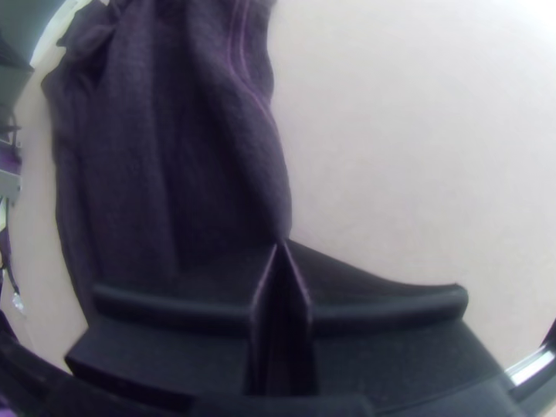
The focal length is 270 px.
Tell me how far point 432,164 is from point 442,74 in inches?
2.14

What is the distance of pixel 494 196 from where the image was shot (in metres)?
0.099

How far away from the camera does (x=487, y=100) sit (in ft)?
0.336

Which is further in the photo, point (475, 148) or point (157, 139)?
point (157, 139)

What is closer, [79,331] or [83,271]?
[83,271]

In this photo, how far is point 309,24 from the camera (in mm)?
138

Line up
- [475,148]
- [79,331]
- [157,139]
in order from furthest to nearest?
1. [79,331]
2. [157,139]
3. [475,148]

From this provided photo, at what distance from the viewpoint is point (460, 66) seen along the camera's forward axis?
10.8 cm

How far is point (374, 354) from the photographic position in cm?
3.4

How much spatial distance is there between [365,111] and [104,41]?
0.204 m

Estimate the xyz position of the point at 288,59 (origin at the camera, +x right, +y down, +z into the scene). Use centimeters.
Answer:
(0.6, -8.8, 14.0)

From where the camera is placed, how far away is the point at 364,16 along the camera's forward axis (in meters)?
0.128

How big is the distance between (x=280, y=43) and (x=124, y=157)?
117mm

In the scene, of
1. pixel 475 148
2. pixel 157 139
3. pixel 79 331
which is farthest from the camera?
pixel 79 331

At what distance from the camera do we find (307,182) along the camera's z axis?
129mm

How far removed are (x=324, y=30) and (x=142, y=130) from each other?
124 mm

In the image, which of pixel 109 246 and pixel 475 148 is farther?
pixel 109 246

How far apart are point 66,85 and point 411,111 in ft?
0.846

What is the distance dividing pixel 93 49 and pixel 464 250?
0.285m

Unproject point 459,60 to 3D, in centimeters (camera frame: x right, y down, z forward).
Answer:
(10.5, -8.2, 10.8)

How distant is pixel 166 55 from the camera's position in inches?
5.07

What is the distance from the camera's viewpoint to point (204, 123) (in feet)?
0.404

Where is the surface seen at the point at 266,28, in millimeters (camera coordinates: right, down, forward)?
(-8, -113, 140)
